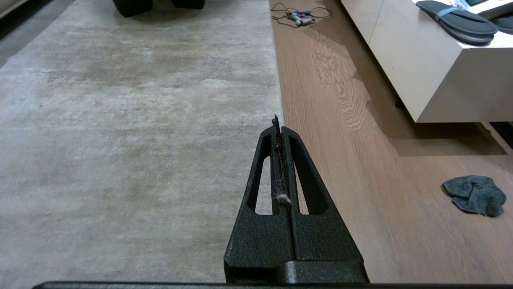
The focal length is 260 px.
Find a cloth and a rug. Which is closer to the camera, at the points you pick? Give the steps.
Cloth: pixel (474, 196), depth ≈ 81.9 cm
Rug: pixel (120, 132), depth ≈ 103.3 cm
Comparison: 81.9 < 103.3
Closer: cloth
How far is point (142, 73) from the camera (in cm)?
129.6
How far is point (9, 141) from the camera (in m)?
1.001
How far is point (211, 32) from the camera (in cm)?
158.6
